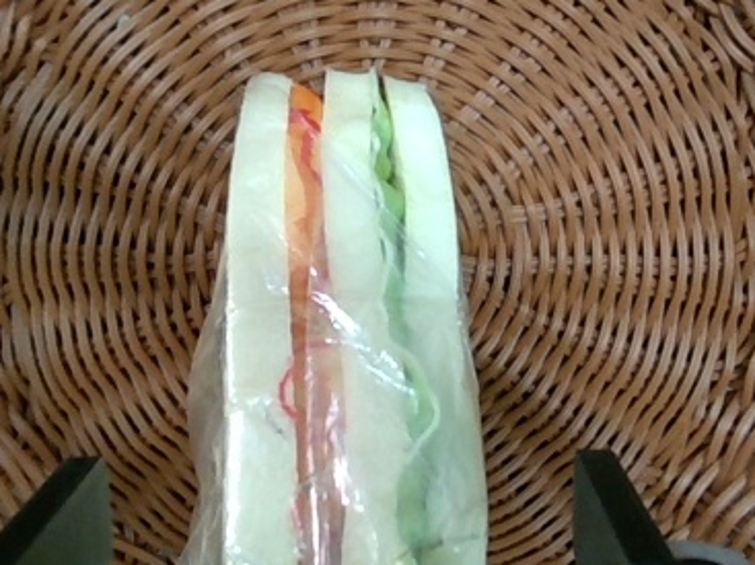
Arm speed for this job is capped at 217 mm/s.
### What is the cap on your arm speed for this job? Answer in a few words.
217 mm/s

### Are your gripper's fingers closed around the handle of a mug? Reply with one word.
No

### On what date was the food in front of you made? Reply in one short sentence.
I can't tell from the photo when it was made.

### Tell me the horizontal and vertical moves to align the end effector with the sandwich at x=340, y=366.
Approximately 0.2 cm right and 1.6 cm up.

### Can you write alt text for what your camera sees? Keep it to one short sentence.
A sandwich in clear plastic wrap lies on brown woven wicker, with dark gripper fingers at the lower edges.

